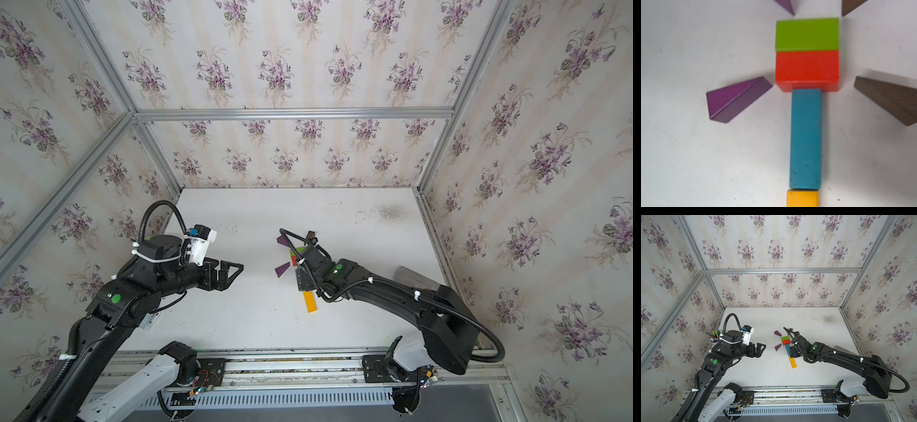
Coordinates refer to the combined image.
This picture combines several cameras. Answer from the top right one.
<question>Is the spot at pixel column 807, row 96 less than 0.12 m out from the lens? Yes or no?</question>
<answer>no</answer>
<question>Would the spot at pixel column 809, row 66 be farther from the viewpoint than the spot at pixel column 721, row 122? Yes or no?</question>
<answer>no</answer>
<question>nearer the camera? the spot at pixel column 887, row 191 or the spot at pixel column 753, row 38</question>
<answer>the spot at pixel column 887, row 191</answer>
